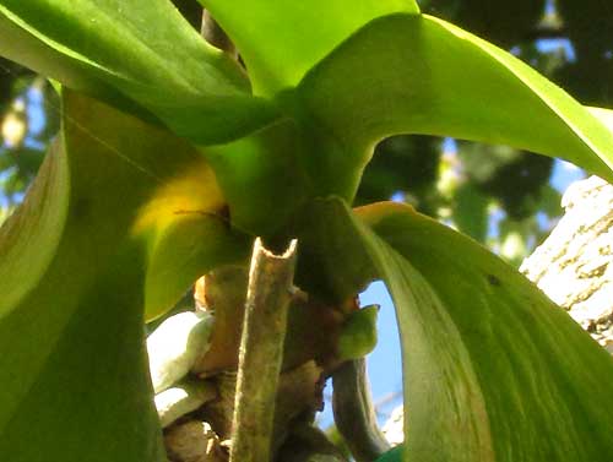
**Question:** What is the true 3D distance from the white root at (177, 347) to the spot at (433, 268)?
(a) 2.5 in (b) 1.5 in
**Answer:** (a)

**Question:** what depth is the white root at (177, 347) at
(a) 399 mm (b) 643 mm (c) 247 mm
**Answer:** (a)

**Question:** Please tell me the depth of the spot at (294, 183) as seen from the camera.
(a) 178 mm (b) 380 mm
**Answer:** (b)

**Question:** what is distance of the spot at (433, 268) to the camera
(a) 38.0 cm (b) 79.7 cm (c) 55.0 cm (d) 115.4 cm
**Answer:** (a)

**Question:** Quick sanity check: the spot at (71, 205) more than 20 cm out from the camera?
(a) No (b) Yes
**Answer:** (b)

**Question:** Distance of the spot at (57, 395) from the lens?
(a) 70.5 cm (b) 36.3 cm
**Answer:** (b)

